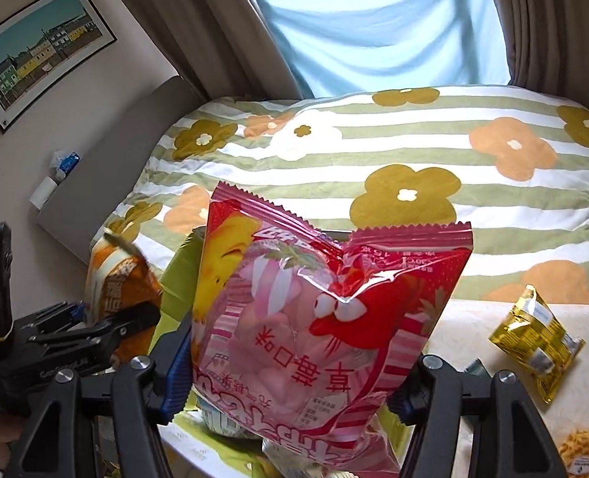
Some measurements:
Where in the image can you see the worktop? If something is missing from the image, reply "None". 482,335
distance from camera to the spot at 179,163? 104.9 centimetres
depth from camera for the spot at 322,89 127.0 centimetres
